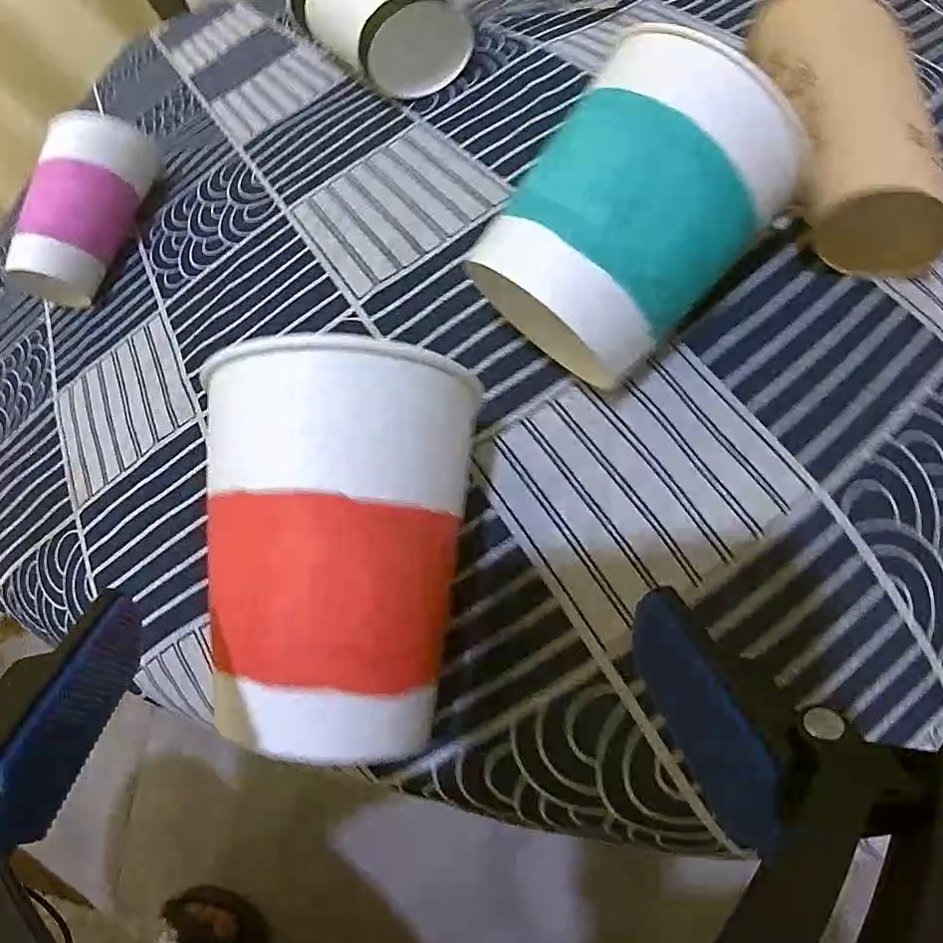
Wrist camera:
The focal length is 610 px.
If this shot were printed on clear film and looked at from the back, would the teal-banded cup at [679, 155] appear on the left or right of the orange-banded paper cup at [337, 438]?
left
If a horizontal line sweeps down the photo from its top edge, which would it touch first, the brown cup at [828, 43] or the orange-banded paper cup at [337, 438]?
the brown cup
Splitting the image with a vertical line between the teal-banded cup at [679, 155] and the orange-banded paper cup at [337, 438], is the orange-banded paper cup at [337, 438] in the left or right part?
left
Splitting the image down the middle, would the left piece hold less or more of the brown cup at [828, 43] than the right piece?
less
